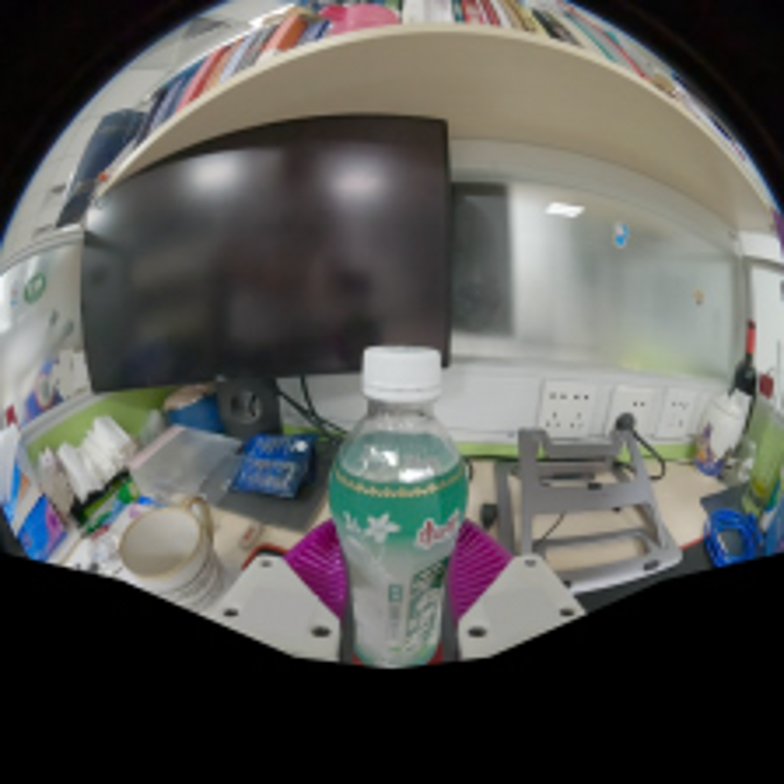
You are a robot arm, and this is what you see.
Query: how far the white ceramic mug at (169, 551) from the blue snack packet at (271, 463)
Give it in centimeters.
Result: ~18.7 centimetres
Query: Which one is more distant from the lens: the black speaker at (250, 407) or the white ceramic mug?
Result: The black speaker
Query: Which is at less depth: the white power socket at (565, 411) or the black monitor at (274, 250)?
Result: The black monitor
